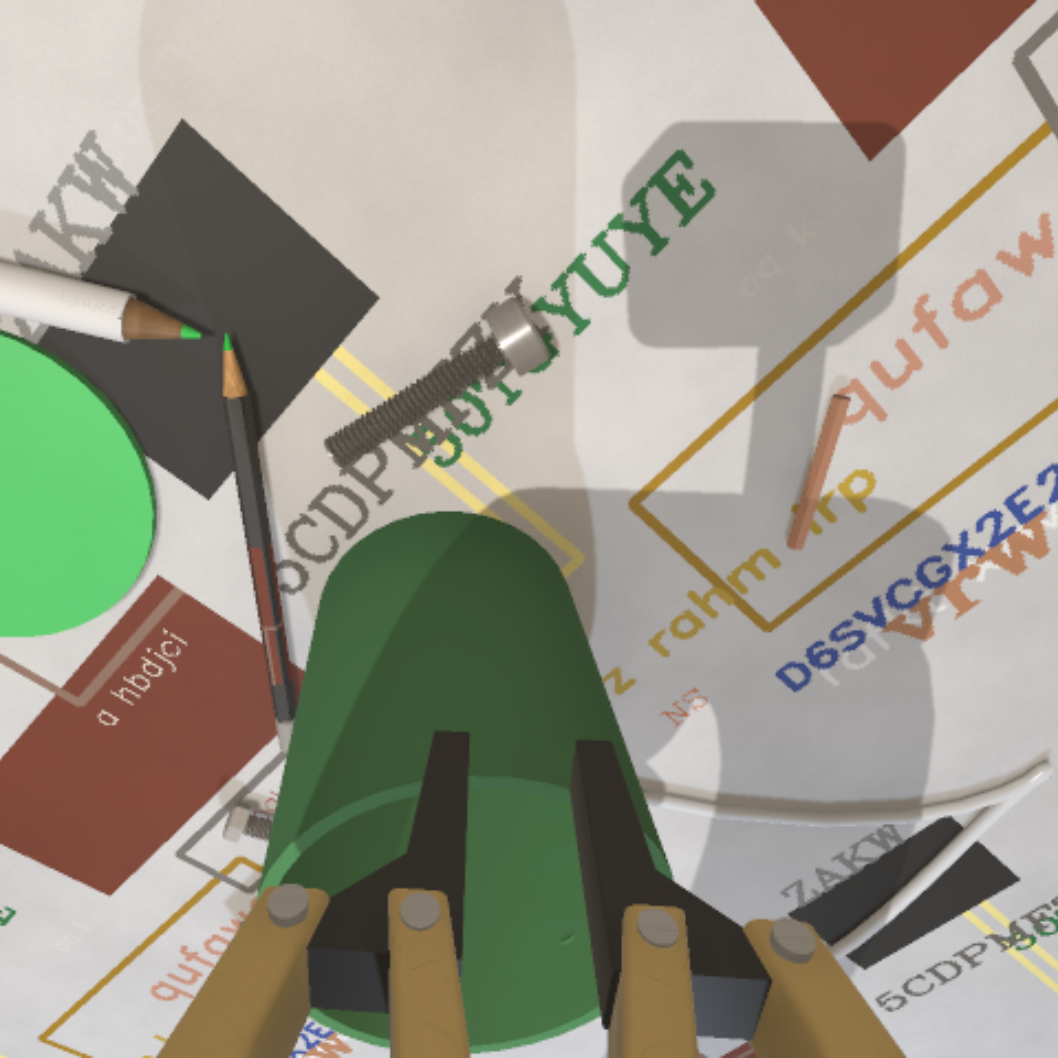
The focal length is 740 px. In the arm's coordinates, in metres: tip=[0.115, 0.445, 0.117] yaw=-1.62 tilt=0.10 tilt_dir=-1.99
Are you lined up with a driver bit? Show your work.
Driver bit: at (818, 470)
Spot straight below the gripper: (469, 476)
Offset right in the picture ≈ 0.106 m
Offset up in the picture ≈ 0.005 m
Picture right, in the arm's axes = (cos(yaw), sin(yaw)) = (cos(-1.62), sin(-1.62)) = (-0.049, -0.999)
Picture up, in the arm's axes = (-sin(yaw), cos(yaw)) = (0.999, -0.049)
Move = offset right × picture right + offset up × picture up = 0.106 × (-0.049, -0.999) + 0.005 × (0.999, -0.049) = (0.000, -0.106) m
New position = tip + move = (0.115, 0.445) + (0.000, -0.106) = (0.115, 0.339) m
Distance to move = √(0.000² + (-0.106)²) = 0.106 m
Lined up (within 0.02 m)? 0.106 ≥ 0.02, so no
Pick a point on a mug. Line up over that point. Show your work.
Mug: at (523, 699)
Spot straight below the gripper: (469, 476)
Offset right in the picture ≈ 0.006 m
Offset up in the picture ≈ -0.014 m
Picture right, in the arm's axes = (cos(yaw), sin(yaw)) = (cos(-1.62), sin(-1.62)) = (-0.049, -0.999)
Picture up, in the arm's axes = (-sin(yaw), cos(yaw)) = (0.999, -0.049)
Move = offset right × picture right + offset up × picture up = 0.006 × (-0.049, -0.999) + (-0.014) × (0.999, -0.049) = (-0.014, -0.005) m
New position = tip + move = (0.115, 0.445) + (-0.014, -0.005) = (0.101, 0.440) m
Distance to move = √((-0.014)² + (-0.005)²) = 0.015 m
Lined up before the move (within 0.02 m)? 0.015 < 0.02, so yes
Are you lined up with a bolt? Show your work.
Bolt: at (441, 384)
Spot straight below the gripper: (469, 476)
Offset right in the picture ≈ -0.010 m
Offset up in the picture ≈ 0.032 m
Picture right, in the arm's axes = (cos(yaw), sin(yaw)) = (cos(-1.62), sin(-1.62)) = (-0.049, -0.999)
Picture up, in the arm's axes = (-sin(yaw), cos(yaw)) = (0.999, -0.049)
Move = offset right × picture right + offset up × picture up = -0.010 × (-0.049, -0.999) + 0.032 × (0.999, -0.049) = (0.032, 0.008) m
New position = tip + move = (0.115, 0.445) + (0.032, 0.008) = (0.147, 0.453) m
Distance to move = √(0.032² + 0.008²) = 0.033 m
Lined up (within 0.02 m)? 0.033 ≥ 0.02, so no
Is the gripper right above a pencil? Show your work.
Pencil: at (258, 543)
Spot straight below the gripper: (469, 476)
Offset right in the picture ≈ -0.063 m
Offset up in the picture ≈ -0.020 m
Picture right, in the arm's axes = (cos(yaw), sin(yaw)) = (cos(-1.62), sin(-1.62)) = (-0.049, -0.999)
Picture up, in the arm's axes = (-sin(yaw), cos(yaw)) = (0.999, -0.049)
Move = offset right × picture right + offset up × picture up = -0.063 × (-0.049, -0.999) + (-0.020) × (0.999, -0.049) = (-0.017, 0.064) m
New position = tip + move = (0.115, 0.445) + (-0.017, 0.064) = (0.098, 0.509) m
Distance to move = √((-0.017)² + 0.064²) = 0.066 m
Lined up (within 0.02 m)? 0.066 ≥ 0.02, so no
